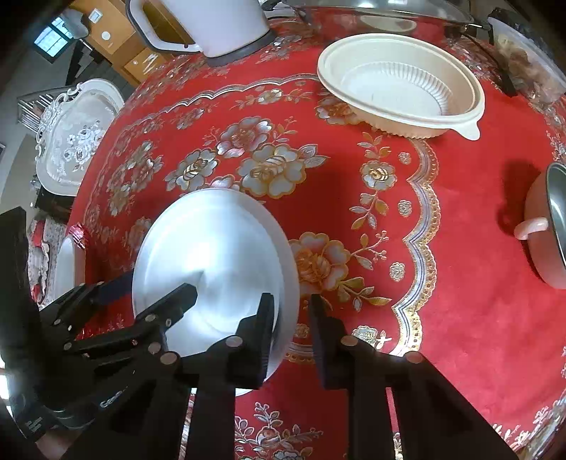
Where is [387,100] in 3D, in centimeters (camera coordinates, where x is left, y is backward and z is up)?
(-9.5, -16.0, 13.8)

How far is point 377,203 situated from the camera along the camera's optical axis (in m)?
0.144

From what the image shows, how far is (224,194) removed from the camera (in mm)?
128

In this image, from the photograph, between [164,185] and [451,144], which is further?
[164,185]

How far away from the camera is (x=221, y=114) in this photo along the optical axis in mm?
221

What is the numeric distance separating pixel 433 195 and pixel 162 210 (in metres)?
0.257

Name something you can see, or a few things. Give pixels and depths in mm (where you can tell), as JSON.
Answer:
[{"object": "cream plastic bowl", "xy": [399, 84], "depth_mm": 160}, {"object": "white kettle", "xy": [212, 25]}, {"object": "white ornate chair", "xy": [74, 134]}, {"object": "round silver metal plate", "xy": [212, 247], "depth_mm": 151}, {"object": "small red pot", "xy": [548, 226]}]

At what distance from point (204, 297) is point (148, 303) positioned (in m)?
0.048

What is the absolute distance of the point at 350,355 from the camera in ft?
0.232

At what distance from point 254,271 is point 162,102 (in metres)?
0.390

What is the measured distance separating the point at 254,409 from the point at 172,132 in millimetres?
336

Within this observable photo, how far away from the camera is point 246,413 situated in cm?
13.5

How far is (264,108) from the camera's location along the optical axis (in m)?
0.201

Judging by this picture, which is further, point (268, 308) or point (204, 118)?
point (204, 118)

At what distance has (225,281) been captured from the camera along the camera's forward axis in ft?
0.508

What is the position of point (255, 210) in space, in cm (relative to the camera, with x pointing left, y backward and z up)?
(1.8, -11.9, 1.8)

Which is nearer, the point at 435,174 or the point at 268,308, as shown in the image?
the point at 268,308

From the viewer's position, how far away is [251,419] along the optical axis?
5.20 inches
